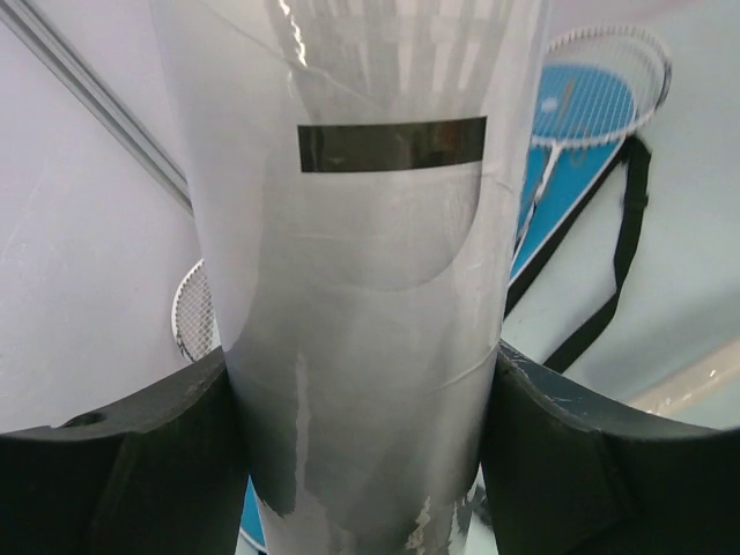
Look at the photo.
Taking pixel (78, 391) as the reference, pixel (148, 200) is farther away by 21.6 centimetres.
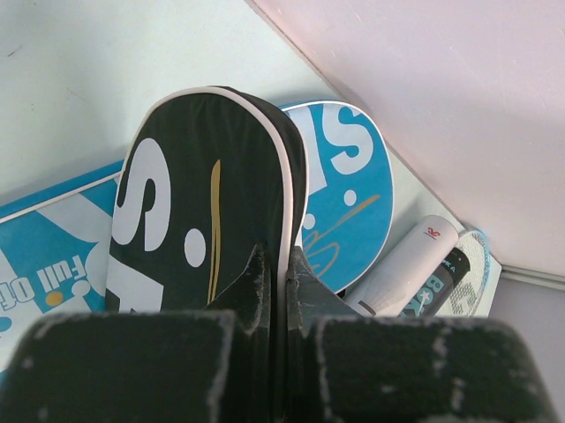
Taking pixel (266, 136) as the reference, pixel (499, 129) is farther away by 26.2 centimetres.
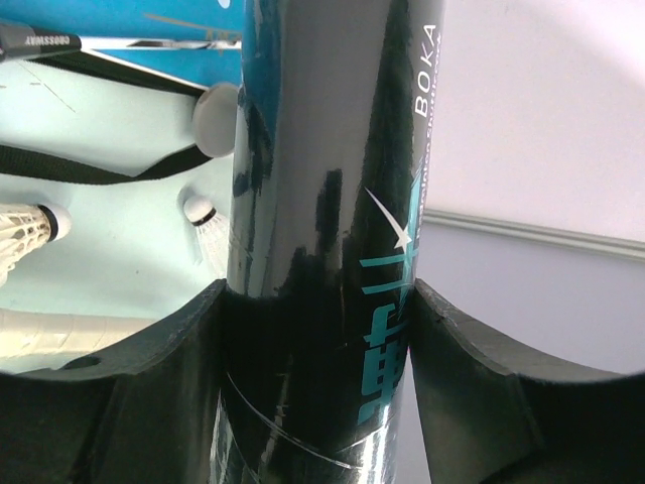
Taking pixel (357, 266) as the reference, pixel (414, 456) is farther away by 67.0 centimetres.
